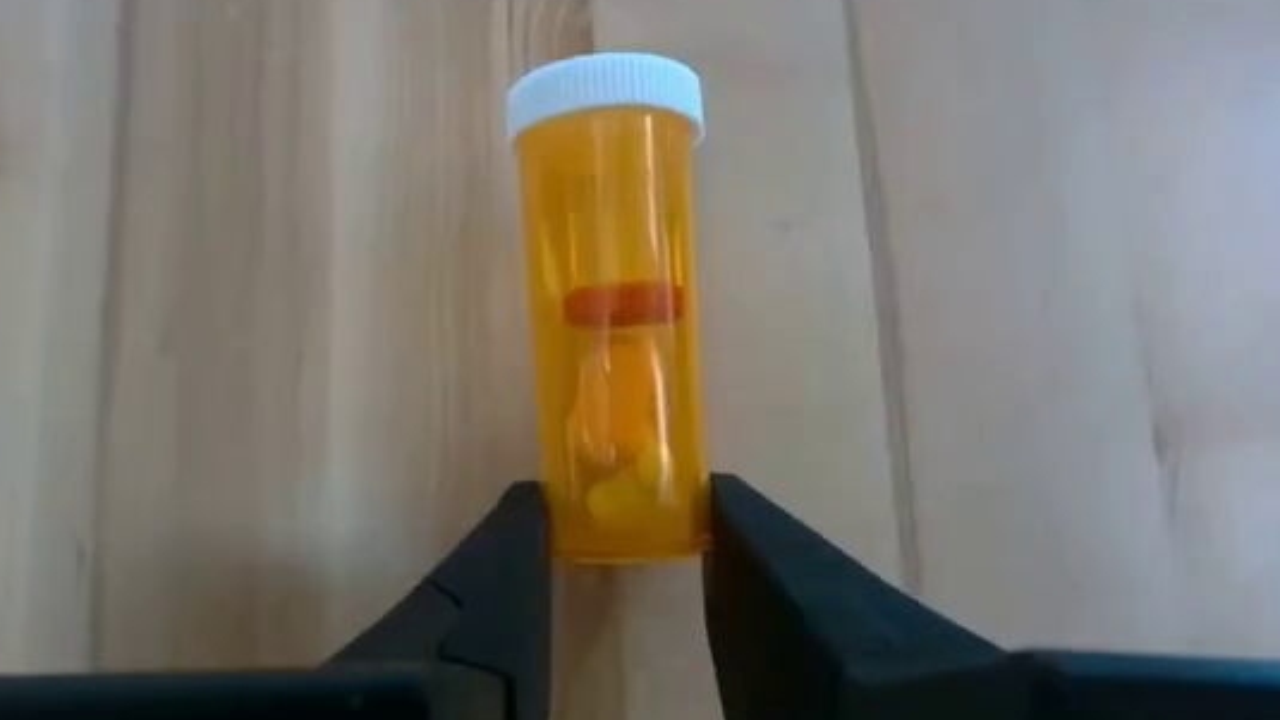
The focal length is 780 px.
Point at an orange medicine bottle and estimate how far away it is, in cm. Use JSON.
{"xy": [620, 331], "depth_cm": 9.6}
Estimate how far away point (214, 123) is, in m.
0.124
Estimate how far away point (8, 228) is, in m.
0.120
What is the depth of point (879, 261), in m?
0.124
